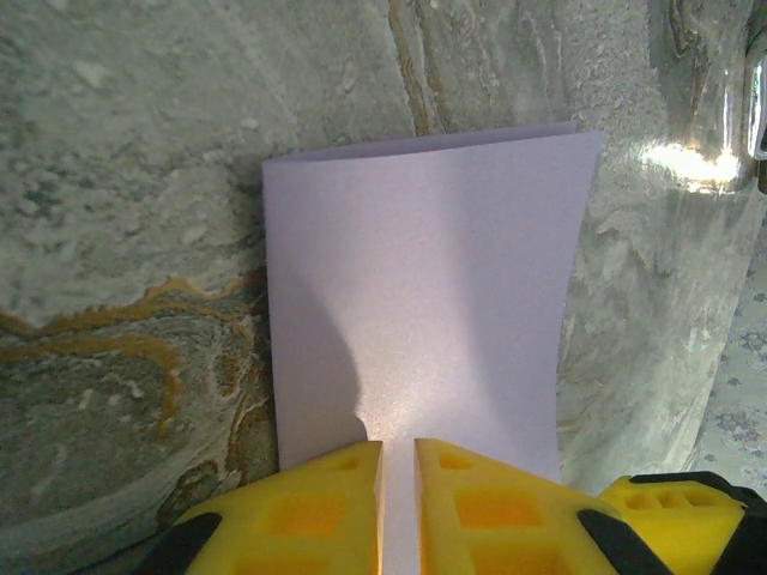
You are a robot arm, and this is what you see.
Q1. To point the jaws dead-on at the lilac paper seen at (420, 276), how much should they move horizontally and vertically in the end effector's frame in centimetres? Just the number. Count right and down as positive.
A1. (0, -3)

Q2. Question for the scene: gripper goes 3.5 cm ahead in its facing direction — is the lilac paper seen at (420, 276) still beyond it?
A2. no

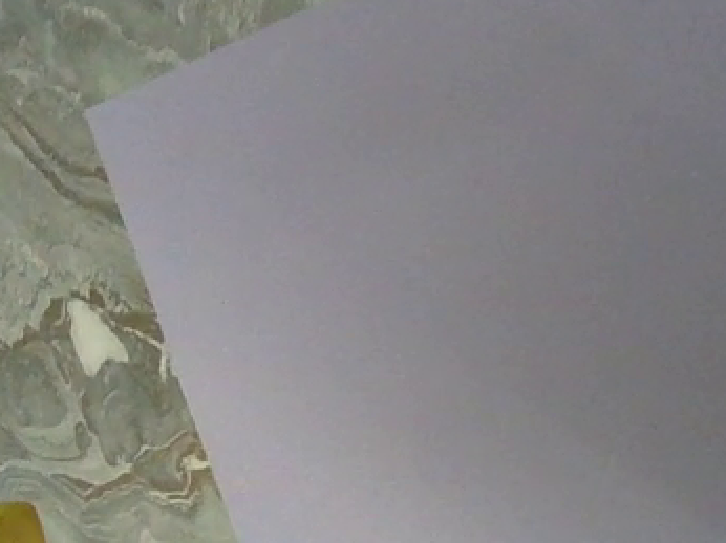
Q3. To point the jaws dead-on at the lilac paper seen at (563, 292), how much should they move horizontally and vertically in the end effector's frame in centimetres? Just the number. Use signs: + is right and down.
A3. (2, -2)

Q4. Question for the scene: gripper goes 4.6 cm ahead in its facing direction — is the lilac paper seen at (563, 292) still beyond it?
A4. no

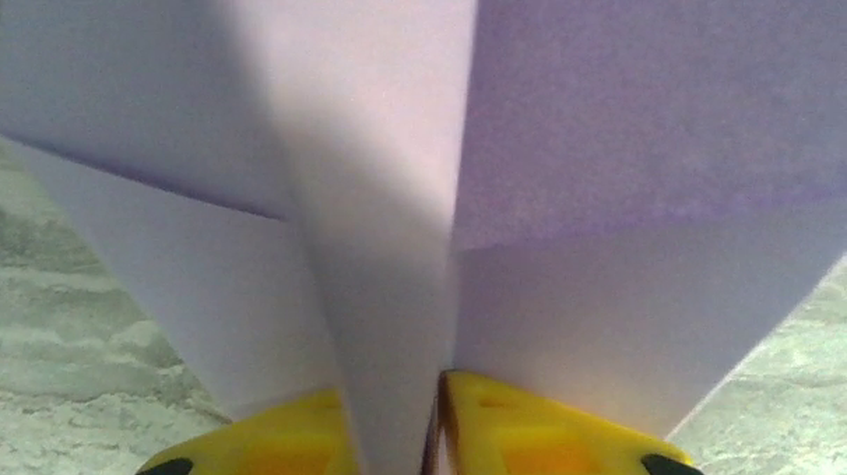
Q5. To point the jaws dead-on at the paper plane seen at (372, 140), how much should they move horizontally and vertically in the end effector's frame in centimetres? Just the number. Count right and down as positive.
A5. (-1, -5)

